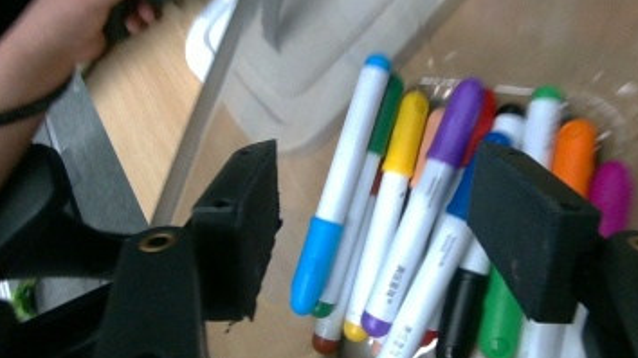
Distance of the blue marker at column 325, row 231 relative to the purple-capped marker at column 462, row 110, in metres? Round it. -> In the real scene, the purple-capped marker at column 462, row 110 and the blue marker at column 325, row 231 are separated by 0.09 m, point to point.
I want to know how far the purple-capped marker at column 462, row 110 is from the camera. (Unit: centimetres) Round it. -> The depth of the purple-capped marker at column 462, row 110 is 20 cm.
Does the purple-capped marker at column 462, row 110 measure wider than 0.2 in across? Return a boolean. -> true
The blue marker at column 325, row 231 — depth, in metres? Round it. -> The range from the camera to the blue marker at column 325, row 231 is 0.19 m.
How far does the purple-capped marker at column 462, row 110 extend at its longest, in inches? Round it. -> The object referred to as the purple-capped marker at column 462, row 110 is roughly 5 in long.
